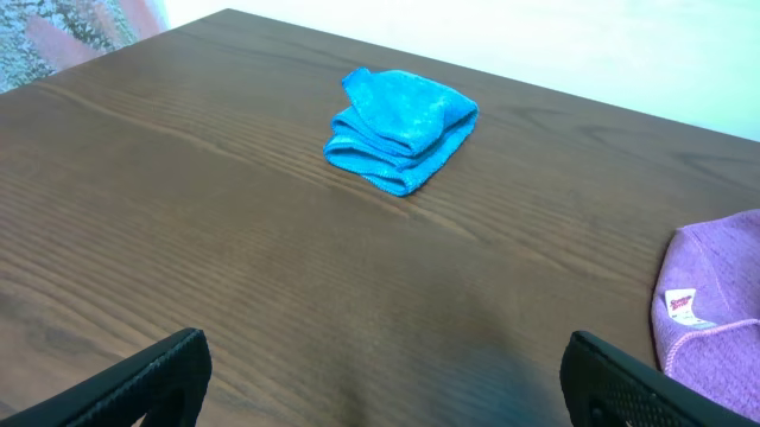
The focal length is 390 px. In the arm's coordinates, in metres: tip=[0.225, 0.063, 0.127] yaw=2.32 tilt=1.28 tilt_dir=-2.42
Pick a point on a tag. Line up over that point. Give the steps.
Tag: pixel (679, 297)
Spot straight below the gripper: below the picture
Offset right in the picture ~ 0.238 m
Offset up in the picture ~ 0.123 m
Picture right, in the arm's axes = (cos(yaw), sin(yaw)) = (cos(2.32), sin(2.32)) = (-0.681, 0.732)
Picture up, in the arm's axes = (-sin(yaw), cos(yaw)) = (-0.732, -0.681)
Move = offset right * picture right + offset up * picture up = 0.238 * (-0.681, 0.732) + 0.123 * (-0.732, -0.681) = (-0.252, 0.090) m
Goal = tip + move = (0.225, 0.063) + (-0.252, 0.090) = (-0.027, 0.153) m
Length of the move = sqrt((-0.252)**2 + 0.090**2) = 0.268 m
Lined up already (within 0.02 m)? 0.268 >= 0.02, so no
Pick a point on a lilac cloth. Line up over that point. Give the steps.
Lilac cloth: pixel (708, 356)
Spot straight below the gripper: below the picture
Offset right in the picture ~ 0.241 m
Offset up in the picture ~ 0.082 m
Picture right, in the arm's axes = (cos(yaw), sin(yaw)) = (cos(2.32), sin(2.32)) = (-0.681, 0.732)
Picture up, in the arm's axes = (-sin(yaw), cos(yaw)) = (-0.732, -0.681)
Move = offset right * picture right + offset up * picture up = 0.241 * (-0.681, 0.732) + 0.082 * (-0.732, -0.681) = (-0.224, 0.121) m
Goal = tip + move = (0.225, 0.063) + (-0.224, 0.121) = (0.001, 0.184) m
Length of the move = sqrt((-0.224)**2 + 0.121**2) = 0.255 m
Lined up already (within 0.02 m)? 0.255 >= 0.02, so no
